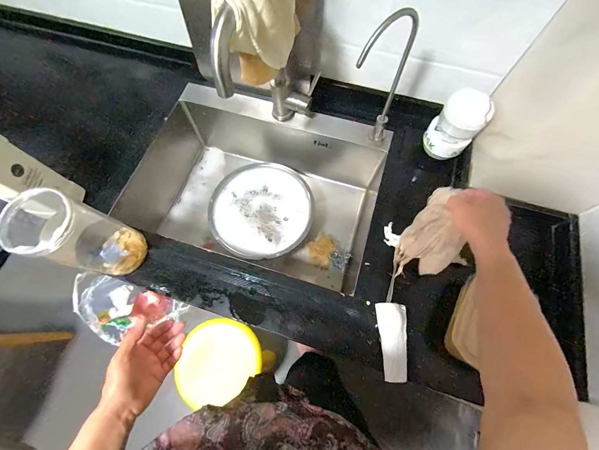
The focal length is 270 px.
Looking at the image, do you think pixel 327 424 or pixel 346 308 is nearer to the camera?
pixel 327 424

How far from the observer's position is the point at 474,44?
51.6 cm

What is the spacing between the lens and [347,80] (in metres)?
0.63

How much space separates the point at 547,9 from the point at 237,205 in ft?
2.26

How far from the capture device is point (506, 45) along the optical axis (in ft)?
1.62

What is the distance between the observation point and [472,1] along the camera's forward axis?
48.4cm

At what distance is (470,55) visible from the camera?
0.53m

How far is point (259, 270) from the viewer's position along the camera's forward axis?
1.824 ft

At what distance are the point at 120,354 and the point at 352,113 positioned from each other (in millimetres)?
641

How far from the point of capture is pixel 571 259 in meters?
0.52

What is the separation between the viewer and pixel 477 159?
1.898 feet

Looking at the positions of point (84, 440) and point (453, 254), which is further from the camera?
point (453, 254)

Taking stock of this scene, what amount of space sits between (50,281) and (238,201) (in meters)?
1.49

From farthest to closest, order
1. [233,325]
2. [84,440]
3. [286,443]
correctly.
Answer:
[233,325]
[84,440]
[286,443]

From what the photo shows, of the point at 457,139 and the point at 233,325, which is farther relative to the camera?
the point at 233,325

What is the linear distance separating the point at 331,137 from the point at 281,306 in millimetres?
527

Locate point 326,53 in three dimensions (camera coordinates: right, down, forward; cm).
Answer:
(5.7, -36.7, 58.8)

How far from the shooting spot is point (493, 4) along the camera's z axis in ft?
1.55

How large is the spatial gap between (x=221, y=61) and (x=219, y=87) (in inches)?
1.26

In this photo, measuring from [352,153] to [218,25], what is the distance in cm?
55.3

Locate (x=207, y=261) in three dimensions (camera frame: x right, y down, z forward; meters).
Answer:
(-0.184, 0.073, 0.550)

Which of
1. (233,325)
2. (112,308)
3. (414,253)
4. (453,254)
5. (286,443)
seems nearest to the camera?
(286,443)

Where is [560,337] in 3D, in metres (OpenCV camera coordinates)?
(0.474, 0.203, 0.498)
